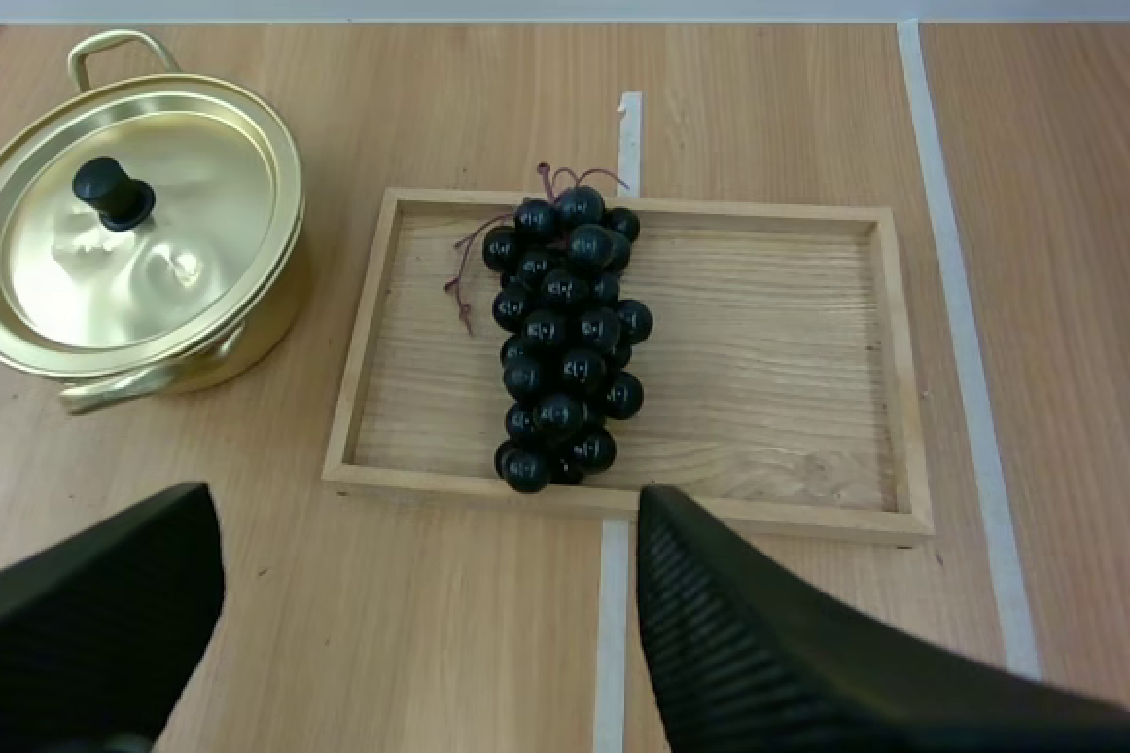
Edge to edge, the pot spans 17 cm.
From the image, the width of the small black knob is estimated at 2 cm.
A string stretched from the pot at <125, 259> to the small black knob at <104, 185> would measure 3 cm.
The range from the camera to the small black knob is 33 cm.
